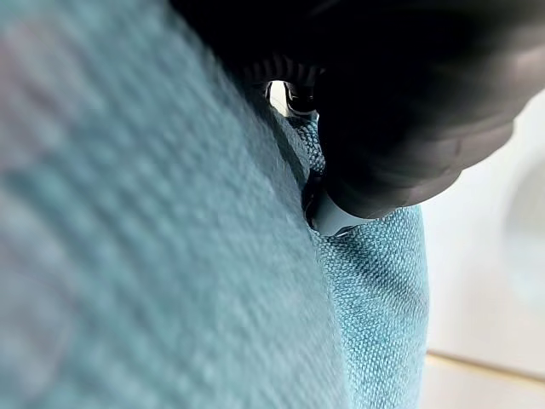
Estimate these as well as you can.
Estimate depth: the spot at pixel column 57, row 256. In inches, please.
1.5 in, roughly.

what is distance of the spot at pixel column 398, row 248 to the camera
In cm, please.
I'd say 11.9 cm.

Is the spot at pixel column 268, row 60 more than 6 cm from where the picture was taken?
yes

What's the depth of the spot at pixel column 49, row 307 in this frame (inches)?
The spot at pixel column 49, row 307 sits about 2.1 in away.

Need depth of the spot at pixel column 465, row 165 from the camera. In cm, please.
Maybe 5.7 cm.

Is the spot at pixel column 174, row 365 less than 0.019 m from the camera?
no

